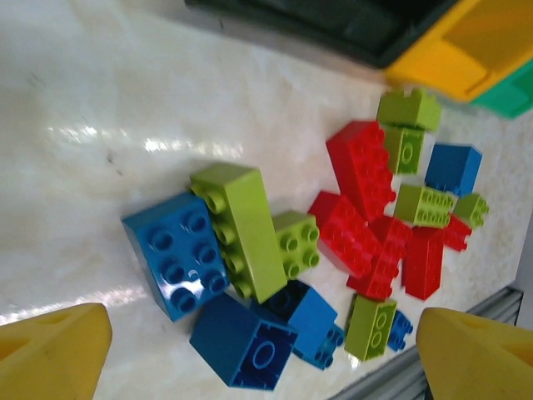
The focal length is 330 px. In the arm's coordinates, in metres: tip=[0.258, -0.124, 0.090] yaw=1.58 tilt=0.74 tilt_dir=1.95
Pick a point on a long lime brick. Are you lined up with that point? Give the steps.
Long lime brick: at (231, 189)
Spot straight below the gripper: (174, 261)
Offset right in the picture ≈ 0.021 m
Offset up in the picture ≈ 0.030 m
Picture right, in the arm's axes = (cos(yaw), sin(yaw)) = (cos(1.58), sin(1.58)) = (-0.009, 1.000)
Picture up, in the arm's axes = (-sin(yaw), cos(yaw)) = (-1.000, -0.009)
Move = offset right · picture right + offset up · picture up = 0.021 · (-0.009, 1.000) + 0.030 · (-1.000, -0.009) = (-0.030, 0.021) m
Goal = tip + move = (0.258, -0.124) + (-0.030, 0.021) = (0.228, -0.103) m
Length of the move = √((-0.030)² + 0.021²) = 0.037 m
Lined up (within 0.02 m)? 0.037 ≥ 0.02, so no
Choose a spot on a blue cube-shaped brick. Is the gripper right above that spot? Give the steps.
Blue cube-shaped brick: at (171, 235)
Spot straight below the gripper: (174, 261)
Offset right in the picture ≈ -0.002 m
Offset up in the picture ≈ 0.012 m
Picture right, in the arm's axes = (cos(yaw), sin(yaw)) = (cos(1.58), sin(1.58)) = (-0.009, 1.000)
Picture up, in the arm's axes = (-sin(yaw), cos(yaw)) = (-1.000, -0.009)
Move = offset right · picture right + offset up · picture up = -0.002 · (-0.009, 1.000) + 0.012 · (-1.000, -0.009) = (-0.012, -0.002) m
Goal = tip + move = (0.258, -0.124) + (-0.012, -0.002) = (0.246, -0.126) m
Length of the move = √((-0.012)² + (-0.002)²) = 0.012 m
Lined up (within 0.02 m)? 0.012 < 0.02, so yes
